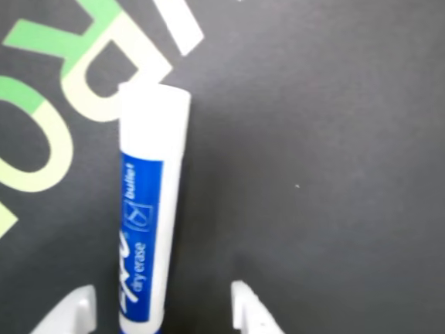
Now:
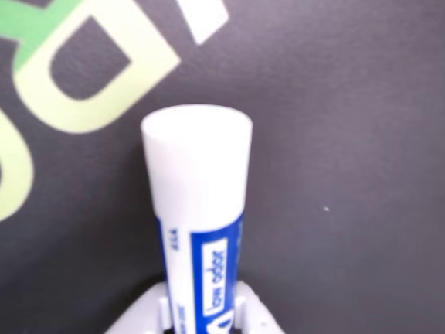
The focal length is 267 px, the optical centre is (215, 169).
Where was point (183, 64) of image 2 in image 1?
[174, 70]
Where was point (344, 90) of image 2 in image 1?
[297, 85]
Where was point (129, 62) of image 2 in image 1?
[137, 70]
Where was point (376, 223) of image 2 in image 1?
[342, 198]
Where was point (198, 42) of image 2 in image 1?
[184, 55]
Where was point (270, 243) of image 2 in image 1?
[251, 213]
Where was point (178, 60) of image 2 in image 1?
[171, 68]
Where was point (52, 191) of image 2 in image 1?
[84, 165]
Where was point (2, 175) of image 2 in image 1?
[51, 152]
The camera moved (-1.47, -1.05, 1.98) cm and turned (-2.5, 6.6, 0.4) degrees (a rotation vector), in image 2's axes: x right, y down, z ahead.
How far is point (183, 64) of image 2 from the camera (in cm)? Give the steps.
In image 1: (174, 70)
Lens distortion: small
With the camera's turn undone = (174, 70) rotated by (2.5, -6.6, -0.4) degrees = (140, 54)
Disparity in x = 140 - 183 = -43 px
Pixels from centre = 140 - 215 = -75 px
Depth = (focal length * move right - pixels from centre * move ahead) / disparity = (267 * (-1.47) - (-75) * 1.98) / (-43) = (-392.49 - (-148.5)) / (-43) = -243.99 / (-43) = 5.7 cm
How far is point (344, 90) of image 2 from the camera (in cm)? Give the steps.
In image 1: (297, 85)
Lens distortion: small
With the camera's turn undone = (297, 85) rotated by (2.5, -6.6, -0.4) degrees = (265, 74)
Disparity in x = 265 - 344 = -79 px
Pixels from centre = 265 - 215 = 50 px
Depth = (focal length * move right - pixels from centre * move ahead) / disparity = (267 * (-1.47) - 50 * 1.98) / (-79) = (-392.49 - 99) / (-79) = -491.49 / (-79) = 6.2 cm
